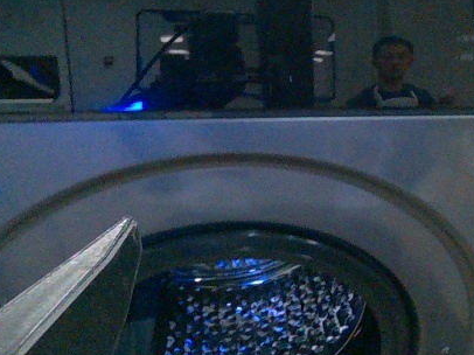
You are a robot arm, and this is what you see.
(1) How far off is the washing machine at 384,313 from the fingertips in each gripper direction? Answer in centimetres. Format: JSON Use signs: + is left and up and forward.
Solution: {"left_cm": -8.4, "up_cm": -27.2, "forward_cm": 21.4}
